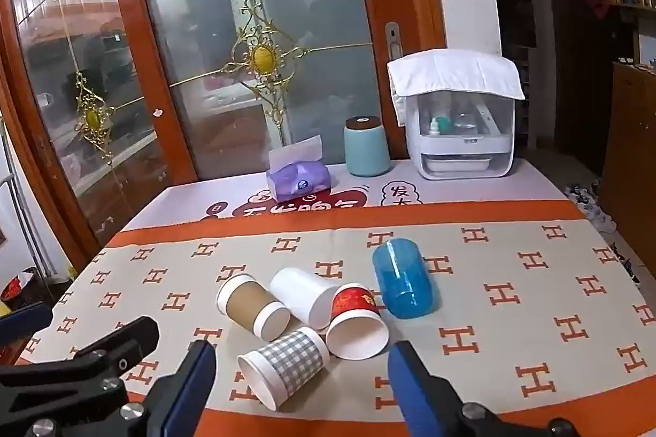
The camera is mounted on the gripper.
Prompt: Ranking the teal canister near [367, 153] and the blue plastic cup near [400, 264] by distance from the camera, which comes out farther? Tell me briefly.
Response: It's the teal canister.

Prompt: How much is the width of the purple tissue pack near [299, 172] in metres? No need to be exact. Tell me briefly.
Response: Roughly 0.13 meters.

Prompt: Let me check the distance from the teal canister near [367, 153] to the white cup near [307, 296]. (in metres) No need to be exact. Tell me briefly.
Response: Just about 0.47 meters.

Prompt: How far is the purple tissue pack near [299, 172] from me, looking through this camera in metres? No need to be exact. Tell me briefly.
Response: 0.73 meters or so.

